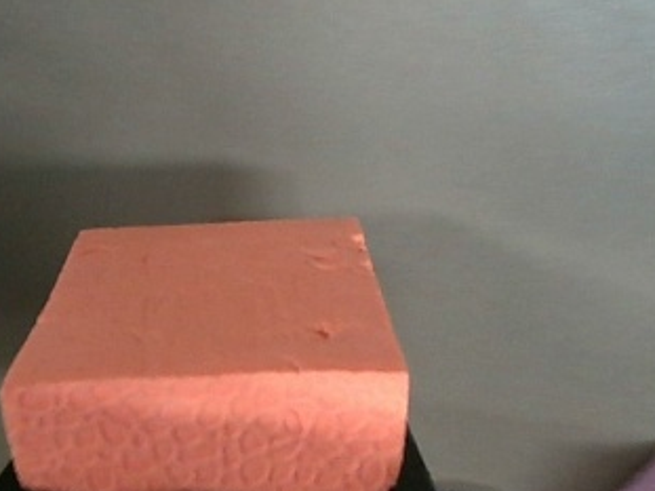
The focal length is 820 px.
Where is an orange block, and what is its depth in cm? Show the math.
Position in the image: (205, 388)
Edges: (7, 427), (405, 427)
Apparent size = 405 - 7 = 398 px
True size: about 5.9 cm
Depth = focal length * true size / apparent size = 820 * 5.9 / 398 = 12.2 cm
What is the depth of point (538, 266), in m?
0.225
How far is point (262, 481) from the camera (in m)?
0.123
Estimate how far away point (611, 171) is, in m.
0.218
